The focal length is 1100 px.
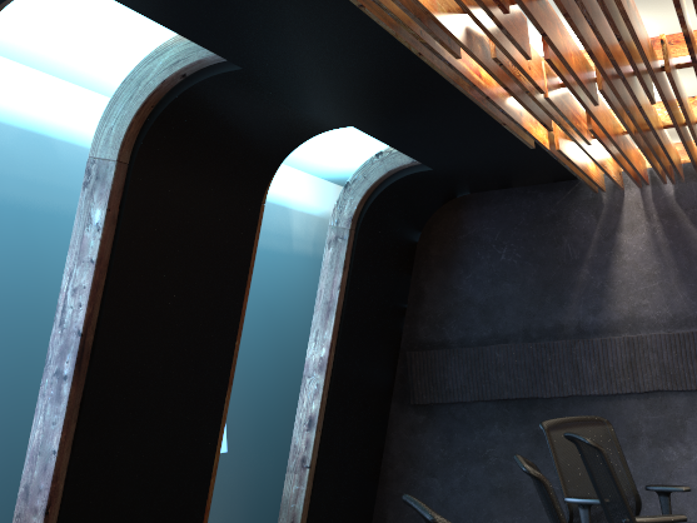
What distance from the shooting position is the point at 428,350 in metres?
9.88

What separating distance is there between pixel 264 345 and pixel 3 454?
3.61 metres

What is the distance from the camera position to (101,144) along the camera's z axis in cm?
542

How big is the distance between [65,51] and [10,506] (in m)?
2.62

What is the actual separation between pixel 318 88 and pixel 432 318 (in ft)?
14.6

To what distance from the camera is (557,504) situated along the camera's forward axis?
3.71 metres

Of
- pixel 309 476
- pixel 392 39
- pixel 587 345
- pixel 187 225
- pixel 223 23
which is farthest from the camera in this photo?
pixel 587 345

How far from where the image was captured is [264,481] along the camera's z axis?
9.36m

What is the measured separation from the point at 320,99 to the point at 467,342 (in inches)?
167

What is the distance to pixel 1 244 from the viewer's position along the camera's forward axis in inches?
250

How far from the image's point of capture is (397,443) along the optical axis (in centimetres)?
994

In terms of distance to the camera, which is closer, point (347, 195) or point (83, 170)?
point (83, 170)

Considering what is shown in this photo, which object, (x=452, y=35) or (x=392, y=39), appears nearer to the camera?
(x=452, y=35)

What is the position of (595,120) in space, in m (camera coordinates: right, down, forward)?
(1.46, -0.84, 6.56)

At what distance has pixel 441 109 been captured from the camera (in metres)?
6.46

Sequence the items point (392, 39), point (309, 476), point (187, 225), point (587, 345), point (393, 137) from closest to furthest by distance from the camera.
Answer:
point (392, 39)
point (187, 225)
point (393, 137)
point (309, 476)
point (587, 345)

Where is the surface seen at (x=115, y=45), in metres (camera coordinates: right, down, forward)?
(-1.40, -1.29, 6.42)

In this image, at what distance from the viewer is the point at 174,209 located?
5927 mm

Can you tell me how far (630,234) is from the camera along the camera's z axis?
9358 mm

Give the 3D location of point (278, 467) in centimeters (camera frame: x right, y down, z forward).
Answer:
(-60, 172, 964)

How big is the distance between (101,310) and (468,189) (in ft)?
15.7

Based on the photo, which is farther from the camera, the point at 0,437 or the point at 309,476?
the point at 309,476

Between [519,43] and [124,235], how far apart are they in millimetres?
2174
